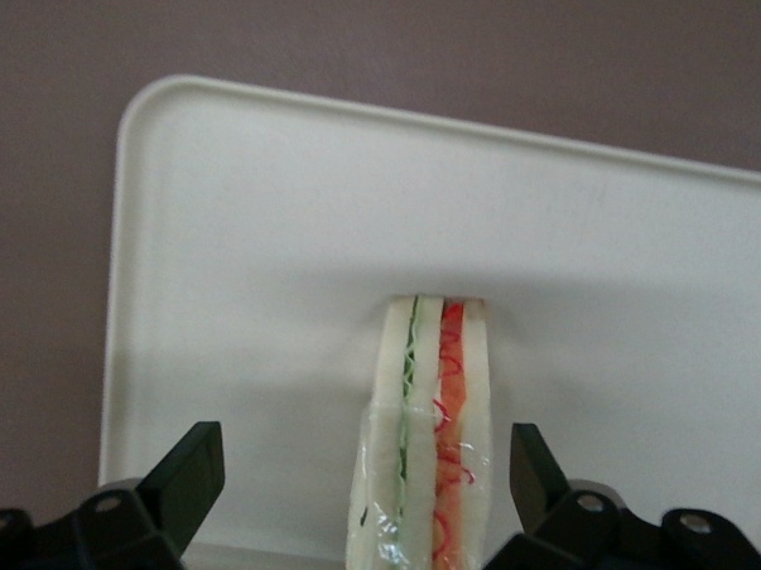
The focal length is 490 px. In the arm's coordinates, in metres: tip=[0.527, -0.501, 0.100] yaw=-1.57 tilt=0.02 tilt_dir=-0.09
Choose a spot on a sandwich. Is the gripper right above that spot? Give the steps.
Sandwich: pixel (429, 444)
Going straight down, the gripper lands at: (374, 402)
Gap right in the image ≈ 0.020 m
Gap up in the image ≈ -0.012 m
Image right, in the arm's axes = (cos(yaw), sin(yaw)) = (cos(-1.57), sin(-1.57)) = (0.001, -1.000)
Image up, in the arm's axes = (-sin(yaw), cos(yaw)) = (1.000, 0.001)
Move = gap right * image right + gap up * image up = 0.020 * (0.001, -1.000) + (-0.012) * (1.000, 0.001) = (-0.012, -0.020) m
Target = tip + move = (0.527, -0.501) + (-0.012, -0.020) = (0.515, -0.521) m
Length of the move = sqrt((-0.012)^2 + (-0.020)^2) = 0.023 m
Lined up (within 0.02 m)? 0.023 >= 0.02, so no
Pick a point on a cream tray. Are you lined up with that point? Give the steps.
Cream tray: pixel (253, 217)
Going straight down, the gripper lands at: (374, 402)
Gap right in the image ≈ -0.063 m
Gap up in the image ≈ 0.069 m
Image right, in the arm's axes = (cos(yaw), sin(yaw)) = (cos(-1.57), sin(-1.57)) = (0.001, -1.000)
Image up, in the arm's axes = (-sin(yaw), cos(yaw)) = (1.000, 0.001)
Move = gap right * image right + gap up * image up = -0.063 * (0.001, -1.000) + 0.069 * (1.000, 0.001) = (0.069, 0.063) m
Target = tip + move = (0.527, -0.501) + (0.069, 0.063) = (0.596, -0.438) m
Length of the move = sqrt(0.069^2 + 0.063^2) = 0.093 m
Lined up (within 0.02 m)? 0.093 >= 0.02, so no
